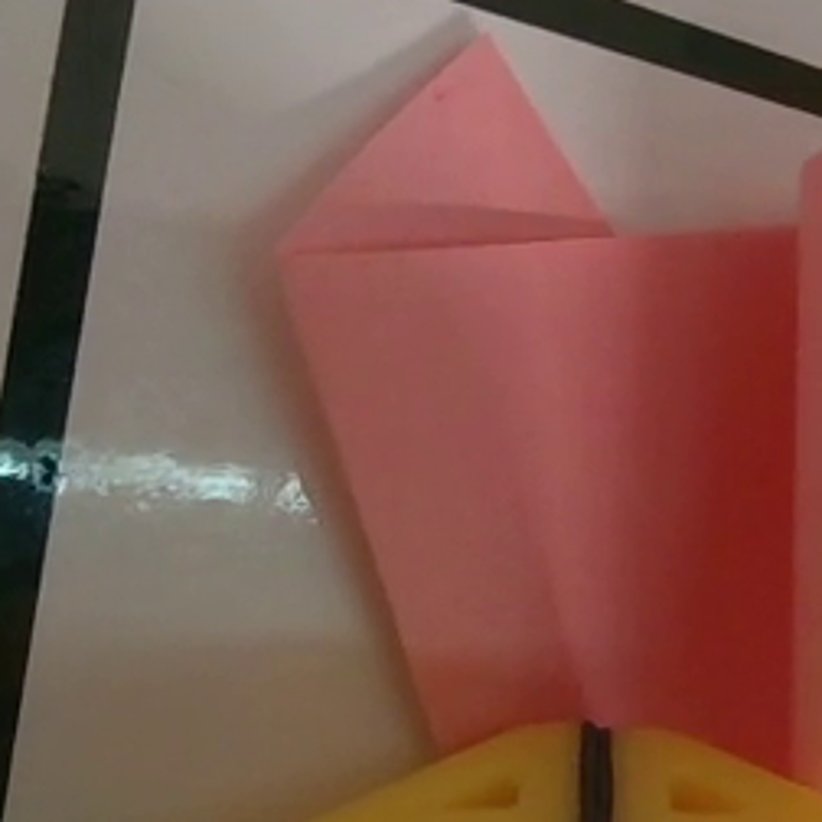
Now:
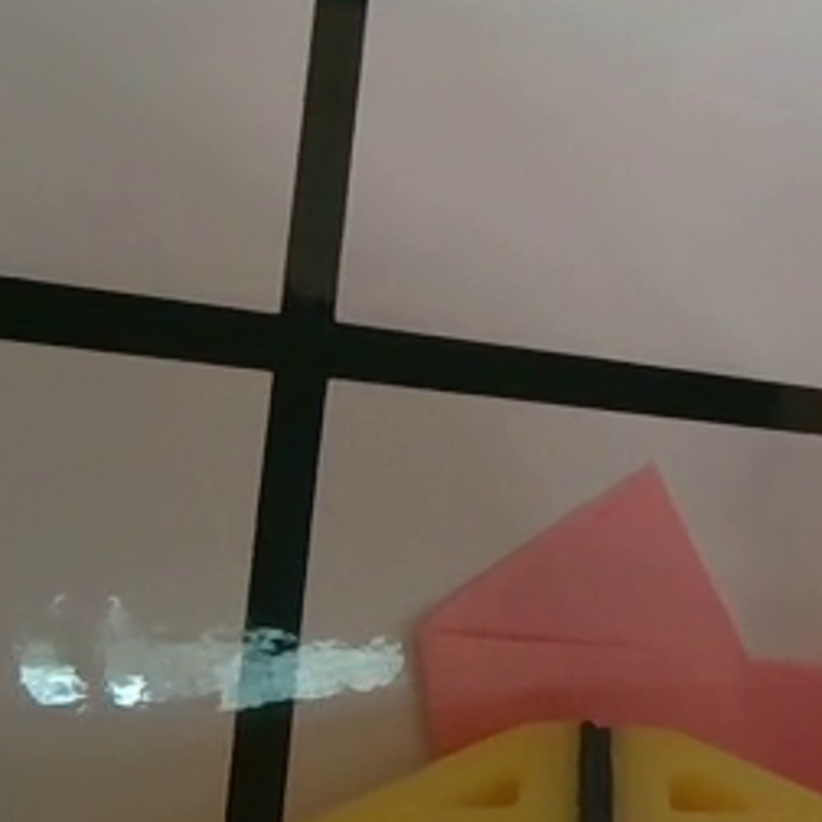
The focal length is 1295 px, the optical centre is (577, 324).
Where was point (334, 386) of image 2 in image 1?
out of view
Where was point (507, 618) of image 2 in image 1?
[344, 215]
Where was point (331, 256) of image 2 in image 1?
out of view
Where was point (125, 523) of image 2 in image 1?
out of view
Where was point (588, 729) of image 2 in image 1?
on the gripper
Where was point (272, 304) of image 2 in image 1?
out of view
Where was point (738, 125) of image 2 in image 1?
out of view
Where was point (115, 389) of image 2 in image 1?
out of view
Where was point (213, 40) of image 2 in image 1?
out of view
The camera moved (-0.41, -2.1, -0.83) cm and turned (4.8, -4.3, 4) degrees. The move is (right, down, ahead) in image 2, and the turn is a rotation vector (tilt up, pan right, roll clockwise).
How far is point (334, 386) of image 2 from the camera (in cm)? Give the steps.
Match in image 1: out of view, so can't triangulate
Estimated depth ≈ 9.1 cm
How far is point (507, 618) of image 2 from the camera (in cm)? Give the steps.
Match in image 1: (344, 215)
Lens distortion: small
Corrected for the turn = (344, 215) rotated by (-4.8, 4.3, -4) degrees = (441, 337)
Disparity in y = 337 - 618 = -281 px
Pixels from centre = 337 - 324 = 13 px
Depth = (focal length * move down - pixels from centre * move ahead) / disparity = (1295 * (-2.1) - 13 * (-0.83)) / (-281) = (-2719.5 - (-10.79)) / (-281) = -2708.71 / (-281) = 9.6 cm
